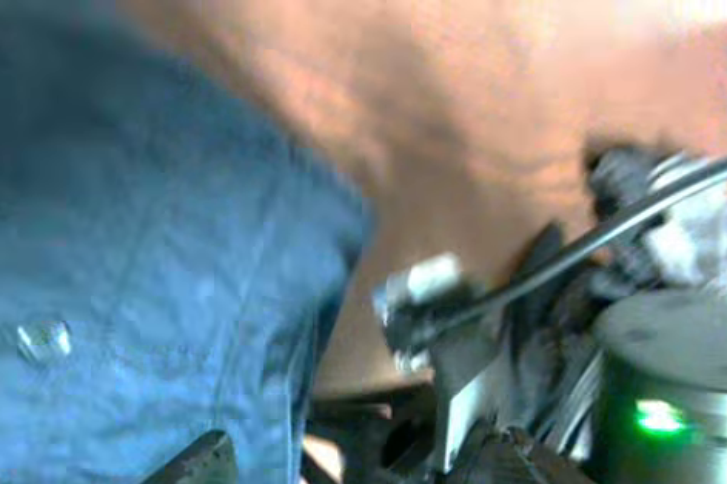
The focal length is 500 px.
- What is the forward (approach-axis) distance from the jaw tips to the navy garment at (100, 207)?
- The along-axis distance from the fingertips to the navy garment at (100, 207) works out to 13.8 centimetres.
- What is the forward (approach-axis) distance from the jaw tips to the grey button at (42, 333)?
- The along-axis distance from the fingertips to the grey button at (42, 333) works out to 10.5 centimetres.
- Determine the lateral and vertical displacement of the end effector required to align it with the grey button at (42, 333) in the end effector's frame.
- The alignment correction needed for the grey button at (42, 333) in the gripper's frame is 13.5 centimetres to the left and 4.0 centimetres down.
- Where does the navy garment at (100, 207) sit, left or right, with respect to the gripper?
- The navy garment at (100, 207) lies to the gripper's left.
